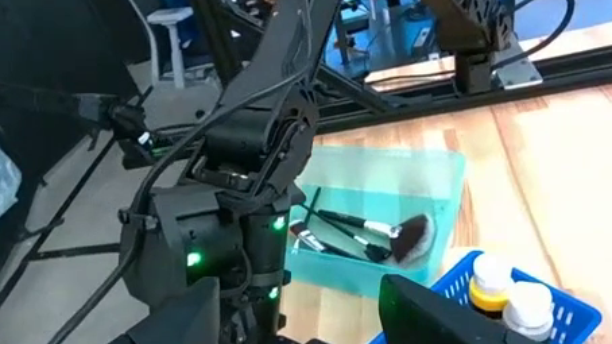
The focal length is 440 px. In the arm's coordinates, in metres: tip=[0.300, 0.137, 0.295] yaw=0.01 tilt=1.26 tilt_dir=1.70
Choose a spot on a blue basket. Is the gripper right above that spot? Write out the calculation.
Blue basket: at (576, 316)
Going straight down, the gripper lands: below the picture
Error right in the picture ≈ 0.149 m
Error up in the picture ≈ 0.148 m
Picture right, in the arm's axes = (cos(yaw), sin(yaw)) = (cos(0.01), sin(0.01)) = (1.000, 0.010)
Picture up, in the arm's axes = (-sin(yaw), cos(yaw)) = (-0.010, 1.000)
Move = error right × picture right + error up × picture up = 0.149 × (1.000, 0.010) + 0.148 × (-0.010, 1.000) = (0.148, 0.149) m
Goal = tip + move = (0.300, 0.137) + (0.148, 0.149) = (0.448, 0.286) m
Distance to move = √(0.148² + 0.149²) = 0.210 m
Lined up (within 0.02 m)? 0.210 ≥ 0.02, so no
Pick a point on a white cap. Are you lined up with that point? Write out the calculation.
White cap: at (529, 317)
Going straight down, the gripper lands: below the picture
Error right in the picture ≈ 0.104 m
Error up in the picture ≈ 0.125 m
Picture right, in the arm's axes = (cos(yaw), sin(yaw)) = (cos(0.01), sin(0.01)) = (1.000, 0.010)
Picture up, in the arm's axes = (-sin(yaw), cos(yaw)) = (-0.010, 1.000)
Move = error right × picture right + error up × picture up = 0.104 × (1.000, 0.010) + 0.125 × (-0.010, 1.000) = (0.103, 0.126) m
Goal = tip + move = (0.300, 0.137) + (0.103, 0.126) = (0.403, 0.263) m
Distance to move = √(0.103² + 0.126²) = 0.163 m
Lined up (within 0.02 m)? 0.163 ≥ 0.02, so no
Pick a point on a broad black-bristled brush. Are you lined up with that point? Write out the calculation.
Broad black-bristled brush: at (411, 234)
Going straight down, the gripper lands: below the picture
Error right in the picture ≈ 0.057 m
Error up in the picture ≈ 0.314 m
Picture right, in the arm's axes = (cos(yaw), sin(yaw)) = (cos(0.01), sin(0.01)) = (1.000, 0.010)
Picture up, in the arm's axes = (-sin(yaw), cos(yaw)) = (-0.010, 1.000)
Move = error right × picture right + error up × picture up = 0.057 × (1.000, 0.010) + 0.314 × (-0.010, 1.000) = (0.054, 0.315) m
Goal = tip + move = (0.300, 0.137) + (0.054, 0.315) = (0.354, 0.452) m
Distance to move = √(0.054² + 0.315²) = 0.320 m
Lined up (within 0.02 m)? 0.320 ≥ 0.02, so no
